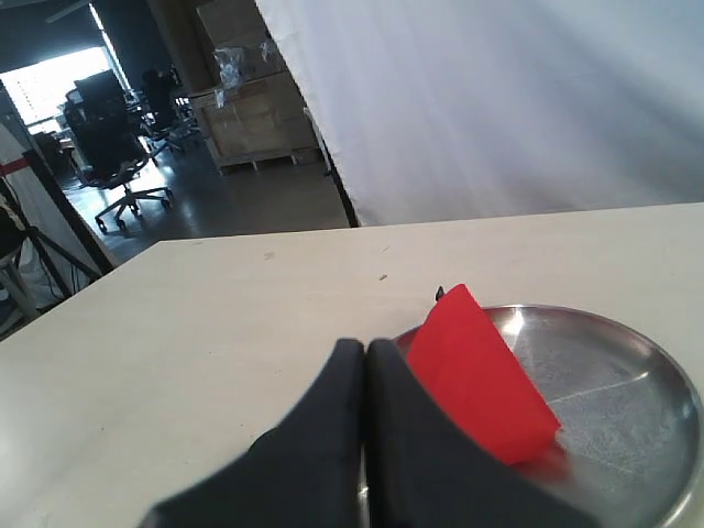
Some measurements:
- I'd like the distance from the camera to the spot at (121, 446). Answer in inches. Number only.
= 20.3
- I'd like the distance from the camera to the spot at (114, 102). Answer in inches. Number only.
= 167.8
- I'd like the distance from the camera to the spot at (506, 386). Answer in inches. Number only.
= 15.2
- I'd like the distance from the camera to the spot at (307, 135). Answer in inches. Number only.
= 154.5
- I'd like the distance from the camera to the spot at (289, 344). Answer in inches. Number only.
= 23.3
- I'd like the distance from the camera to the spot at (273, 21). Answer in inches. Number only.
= 46.3
